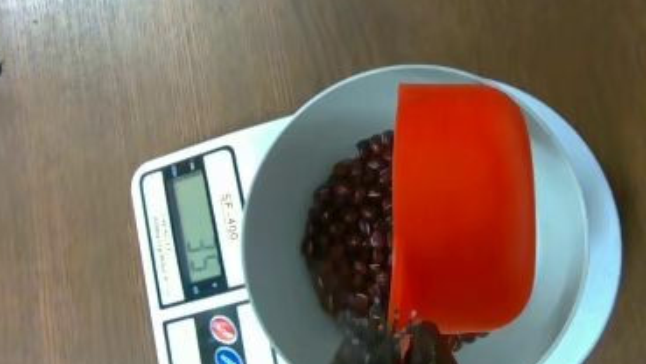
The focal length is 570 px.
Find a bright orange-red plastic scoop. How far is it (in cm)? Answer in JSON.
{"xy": [464, 200], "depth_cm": 11.6}
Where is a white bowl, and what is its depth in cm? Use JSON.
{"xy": [347, 114], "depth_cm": 22.4}
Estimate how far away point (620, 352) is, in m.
0.258
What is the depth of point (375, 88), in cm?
21.5
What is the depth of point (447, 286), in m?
0.112
